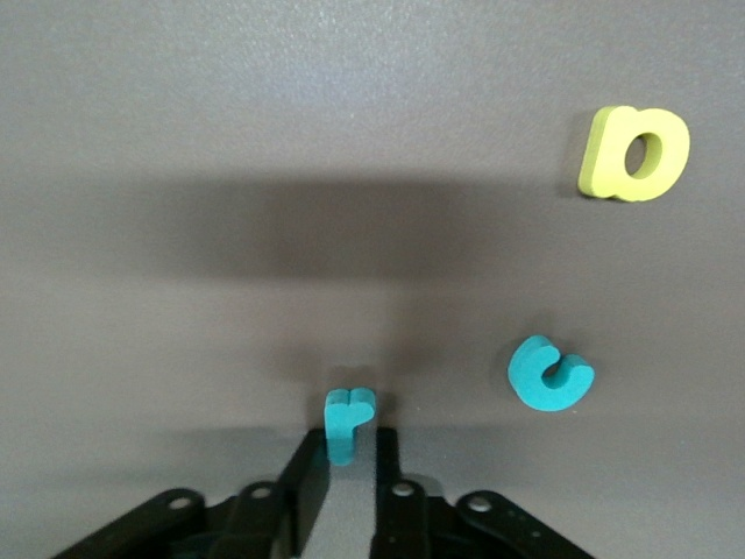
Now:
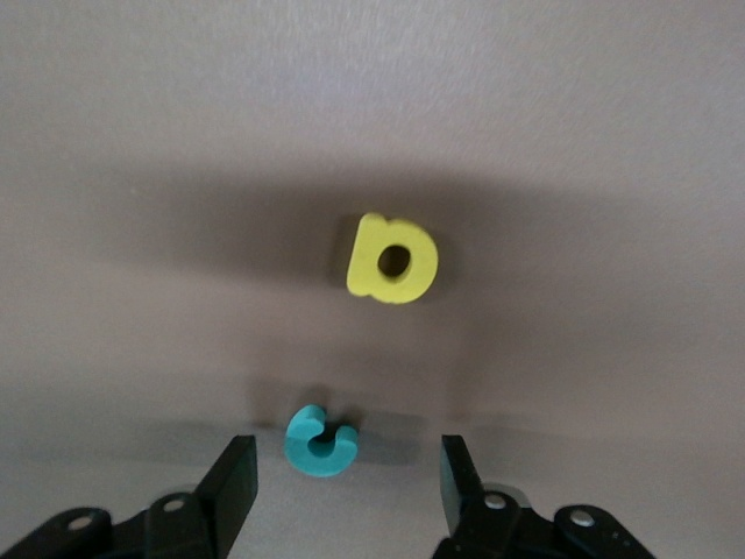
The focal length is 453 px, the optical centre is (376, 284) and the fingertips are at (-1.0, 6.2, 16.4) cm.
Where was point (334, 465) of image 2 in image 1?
[570, 395]
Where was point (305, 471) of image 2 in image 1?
[538, 406]
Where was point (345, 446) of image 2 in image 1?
[580, 372]
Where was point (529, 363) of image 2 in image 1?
out of view
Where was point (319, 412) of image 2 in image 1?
[547, 341]
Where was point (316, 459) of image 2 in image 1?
[550, 390]
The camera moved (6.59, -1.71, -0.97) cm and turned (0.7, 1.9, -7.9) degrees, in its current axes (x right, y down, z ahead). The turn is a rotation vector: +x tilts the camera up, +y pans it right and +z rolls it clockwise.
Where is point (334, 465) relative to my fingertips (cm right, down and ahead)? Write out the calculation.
In image 1: (570, 395)
Lens distortion: small
With the camera's turn undone = (570, 395) rotated by (-0.7, -1.9, 7.9) degrees = (536, 424)
Parallax in x = 536 - 334 = 202 px
Pixels from centre = 536 - 376 = 160 px
Depth = (focal length * move right - pixels from centre * move ahead) / parallax = (453 * 6.59 - 160 * (-0.97)) / 202 = (2985.27 - (-155.2)) / 202 = 3140.47 / 202 = 15.5 cm
Right of the camera = (x - centre x) * depth / focal length = (334 - 376) * 15.5 / 453 = -1.4 cm
Down from the camera = (y - centre y) * depth / focal length = (465 - 284) * 15.5 / 453 = 6.2 cm
From the fingertips = (right, down, depth) - fingertips = (-1.4, 6.2, 15.5) - (-1.0, 6.2, 16.4) = (-0.4, 0.0, -0.9) cm
Would the fingertips close on that exact spot? yes
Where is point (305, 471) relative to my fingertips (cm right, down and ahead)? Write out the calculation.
In image 1: (538, 406)
Lens distortion: small
With the camera's turn undone = (538, 406) rotated by (-0.7, -1.9, 7.9) degrees = (503, 431)
Parallax in x = 503 - 305 = 198 px
Pixels from centre = 503 - 376 = 127 px
Depth = (focal length * move right - pixels from centre * move ahead) / parallax = (453 * 6.59 - 127 * (-0.97)) / 198 = (2985.27 - (-123.19)) / 198 = 3108.46 / 198 = 15.7 cm
Right of the camera = (x - centre x) * depth / focal length = (305 - 376) * 15.7 / 453 = -2.5 cm
Down from the camera = (y - centre y) * depth / focal length = (471 - 284) * 15.7 / 453 = 6.5 cm
From the fingertips = (right, down, depth) - fingertips = (-2.5, 6.5, 15.7) - (-1.0, 6.2, 16.4) = (-1.5, 0.3, -0.7) cm
Would the fingertips close on that exact spot? yes
